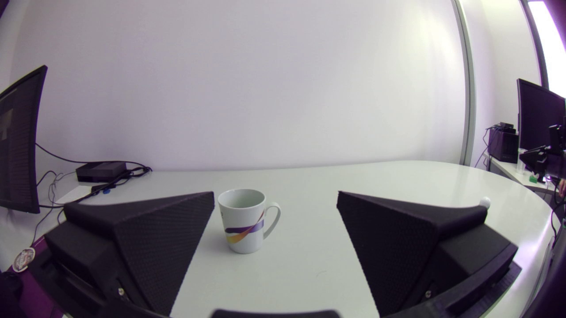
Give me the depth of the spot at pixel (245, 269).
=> 27.7 cm
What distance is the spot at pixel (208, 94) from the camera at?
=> 73.2 cm
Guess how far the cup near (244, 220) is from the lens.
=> 29.4 cm
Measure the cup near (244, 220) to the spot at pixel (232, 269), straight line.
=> 9.0 cm
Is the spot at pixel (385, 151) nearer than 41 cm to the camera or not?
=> no
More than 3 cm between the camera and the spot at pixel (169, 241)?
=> yes
